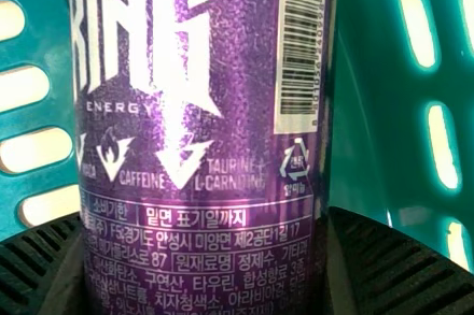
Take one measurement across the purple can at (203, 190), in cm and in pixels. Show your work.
True size ≈ 5.3 cm
Edges: (81, 190), (326, 190)
Size in the image = 326 − 81 = 245 px
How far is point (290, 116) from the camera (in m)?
0.081
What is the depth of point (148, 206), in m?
0.079
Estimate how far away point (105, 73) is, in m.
0.078
